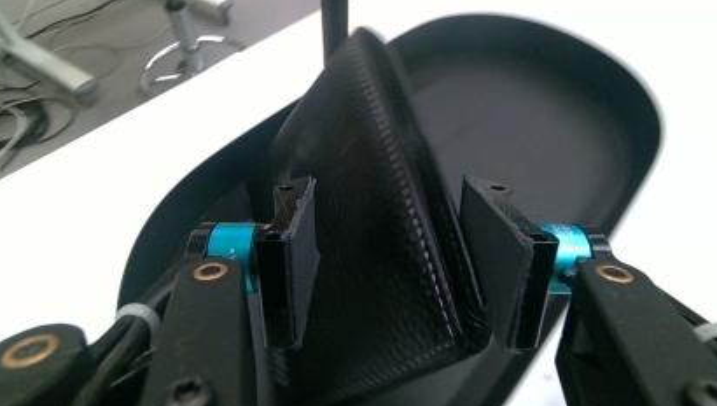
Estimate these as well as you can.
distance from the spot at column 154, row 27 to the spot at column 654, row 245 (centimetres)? The distance is about 163.8 centimetres.
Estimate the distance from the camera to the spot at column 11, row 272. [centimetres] 17.2 centimetres.
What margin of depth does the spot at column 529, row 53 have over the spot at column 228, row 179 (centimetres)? About 7.1 centimetres further away.
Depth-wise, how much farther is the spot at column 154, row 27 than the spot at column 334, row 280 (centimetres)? Roughly 126.6 centimetres.
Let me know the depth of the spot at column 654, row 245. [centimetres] Depth: 18.6 centimetres.
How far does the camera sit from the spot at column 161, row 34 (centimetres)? Close to 136.0 centimetres.
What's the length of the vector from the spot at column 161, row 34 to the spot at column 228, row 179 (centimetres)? Estimated: 147.0 centimetres.
